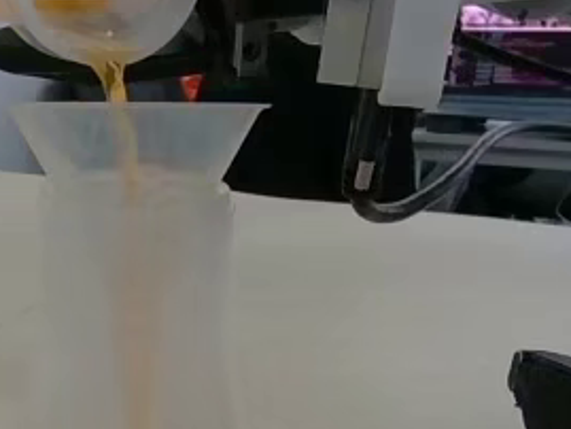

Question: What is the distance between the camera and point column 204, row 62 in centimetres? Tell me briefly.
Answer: That's 24.0 cm.

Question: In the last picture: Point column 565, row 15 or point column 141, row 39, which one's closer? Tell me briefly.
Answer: Point column 141, row 39 sits closer.

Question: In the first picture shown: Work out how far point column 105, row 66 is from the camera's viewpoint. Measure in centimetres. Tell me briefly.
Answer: About 21.6 cm.

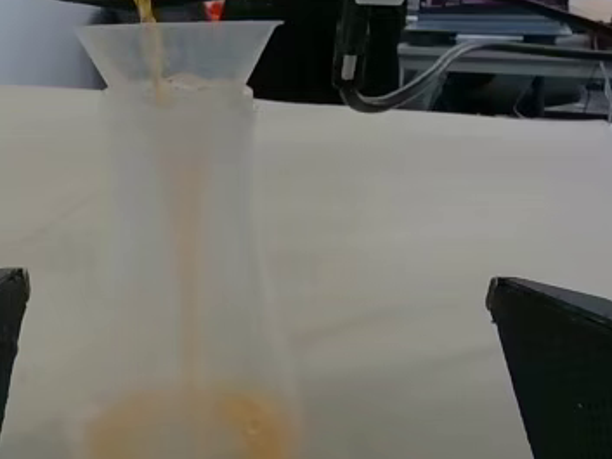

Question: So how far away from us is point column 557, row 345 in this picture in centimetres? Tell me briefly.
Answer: It's 8.9 cm away.

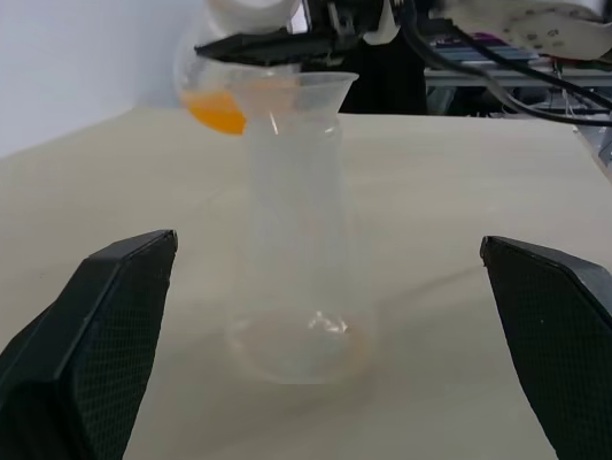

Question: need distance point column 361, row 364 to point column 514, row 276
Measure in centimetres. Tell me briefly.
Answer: Approximately 17.7 cm.

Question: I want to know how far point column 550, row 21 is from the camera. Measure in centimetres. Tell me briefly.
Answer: 27.4 cm, roughly.

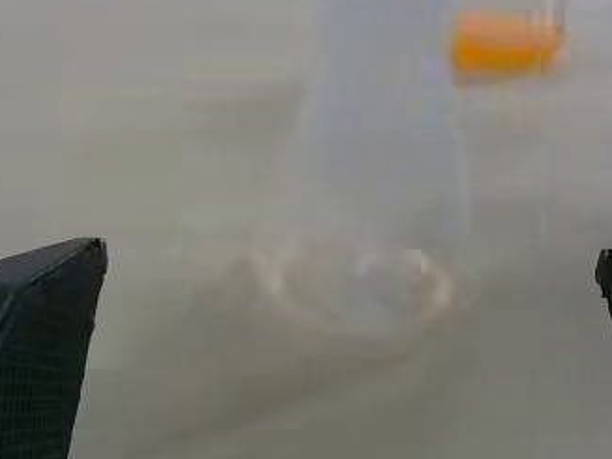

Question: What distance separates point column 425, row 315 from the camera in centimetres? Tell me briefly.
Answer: 28.1 cm, roughly.

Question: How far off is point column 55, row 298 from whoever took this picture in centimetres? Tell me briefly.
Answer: It's roughly 8.2 cm from the lens.

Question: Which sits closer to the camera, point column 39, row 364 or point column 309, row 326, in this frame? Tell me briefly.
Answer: Point column 39, row 364, by the look of it.

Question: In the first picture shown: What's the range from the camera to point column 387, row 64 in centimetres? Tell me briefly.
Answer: It's roughly 20.3 cm from the lens.

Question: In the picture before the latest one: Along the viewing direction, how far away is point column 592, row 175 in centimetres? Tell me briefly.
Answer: Somewhere near 51.4 cm.

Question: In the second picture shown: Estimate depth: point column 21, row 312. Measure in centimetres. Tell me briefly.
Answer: Maybe 9.7 cm.

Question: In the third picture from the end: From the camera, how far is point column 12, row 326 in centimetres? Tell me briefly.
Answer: I'd estimate 9.1 cm.

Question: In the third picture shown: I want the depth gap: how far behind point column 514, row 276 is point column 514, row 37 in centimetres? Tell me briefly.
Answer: The gap is 19.9 cm.

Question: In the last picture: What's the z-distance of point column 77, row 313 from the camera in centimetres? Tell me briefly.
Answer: The depth is 9.0 cm.

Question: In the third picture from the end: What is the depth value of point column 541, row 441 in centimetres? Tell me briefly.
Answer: Depth: 9.1 cm.

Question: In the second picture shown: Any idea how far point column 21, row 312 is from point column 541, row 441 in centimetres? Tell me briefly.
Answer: Roughly 7.4 cm.

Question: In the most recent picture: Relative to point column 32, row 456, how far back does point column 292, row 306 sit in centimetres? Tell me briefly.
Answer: Approximately 21.2 cm.

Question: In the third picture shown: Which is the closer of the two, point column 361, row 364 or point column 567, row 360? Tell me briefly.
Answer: Point column 567, row 360, by the look of it.

